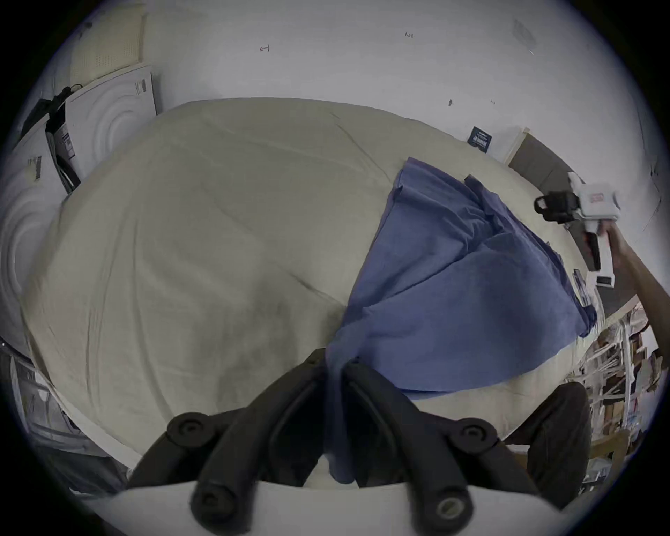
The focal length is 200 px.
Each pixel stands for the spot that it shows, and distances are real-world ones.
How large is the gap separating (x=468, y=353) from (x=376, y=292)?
11.2 cm

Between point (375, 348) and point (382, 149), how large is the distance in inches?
15.22

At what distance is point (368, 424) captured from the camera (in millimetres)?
63

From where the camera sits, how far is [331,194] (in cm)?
23.3

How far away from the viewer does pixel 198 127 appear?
1.122ft

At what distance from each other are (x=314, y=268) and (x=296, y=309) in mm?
41

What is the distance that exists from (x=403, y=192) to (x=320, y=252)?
156 millimetres

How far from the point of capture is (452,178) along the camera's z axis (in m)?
0.31

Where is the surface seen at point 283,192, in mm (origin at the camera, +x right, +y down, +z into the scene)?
(-63, -93, 222)

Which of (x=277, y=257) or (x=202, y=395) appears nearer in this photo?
(x=202, y=395)

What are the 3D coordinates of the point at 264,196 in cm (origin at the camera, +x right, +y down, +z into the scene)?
(-8.3, -8.4, 21.3)

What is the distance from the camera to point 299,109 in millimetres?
509

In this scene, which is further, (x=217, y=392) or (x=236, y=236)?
(x=236, y=236)

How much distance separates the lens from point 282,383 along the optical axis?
0.245ft

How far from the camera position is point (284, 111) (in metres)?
0.46

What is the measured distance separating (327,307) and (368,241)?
0.274 feet

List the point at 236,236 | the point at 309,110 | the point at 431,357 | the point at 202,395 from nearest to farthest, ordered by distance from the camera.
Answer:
the point at 202,395 < the point at 431,357 < the point at 236,236 < the point at 309,110

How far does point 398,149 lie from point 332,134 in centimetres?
15.3

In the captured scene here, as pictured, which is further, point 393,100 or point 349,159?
point 393,100

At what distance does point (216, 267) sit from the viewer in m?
0.15

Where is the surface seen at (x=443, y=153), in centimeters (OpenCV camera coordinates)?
(32.6, -35.2, 47.7)

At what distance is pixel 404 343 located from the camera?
149 millimetres

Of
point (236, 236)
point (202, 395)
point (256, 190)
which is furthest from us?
point (256, 190)
